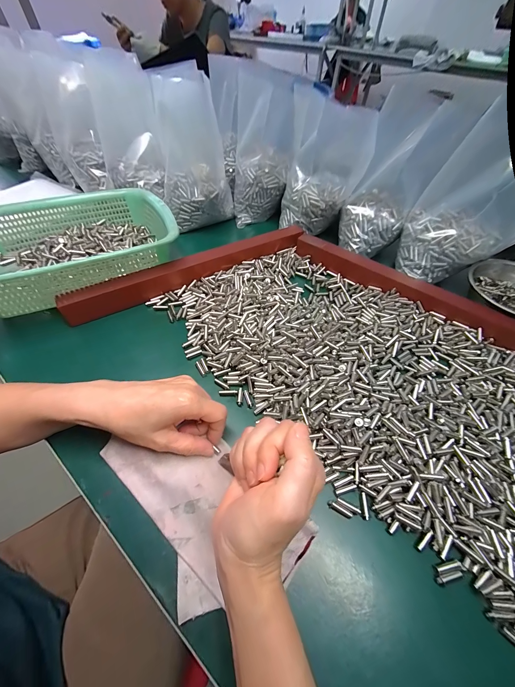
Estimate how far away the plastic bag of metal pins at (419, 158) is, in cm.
40.0
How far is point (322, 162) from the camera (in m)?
0.404
